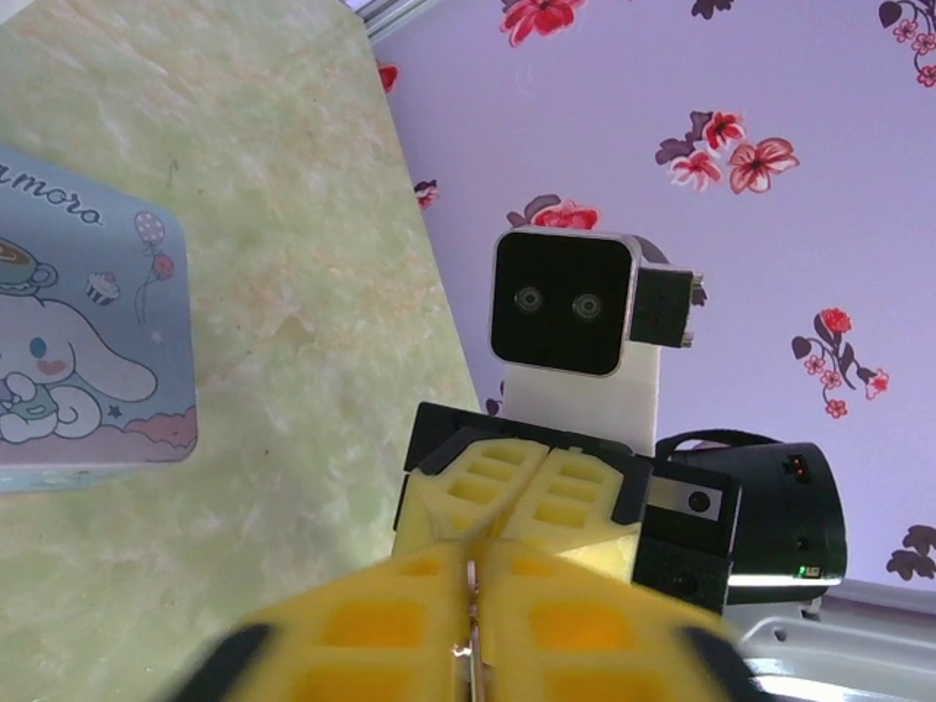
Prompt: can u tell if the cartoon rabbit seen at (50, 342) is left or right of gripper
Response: left

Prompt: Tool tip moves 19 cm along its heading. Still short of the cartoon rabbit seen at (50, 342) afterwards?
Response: no

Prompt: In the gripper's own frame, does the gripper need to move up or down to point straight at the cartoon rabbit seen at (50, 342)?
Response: down

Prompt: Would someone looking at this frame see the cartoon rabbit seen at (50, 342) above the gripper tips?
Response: yes

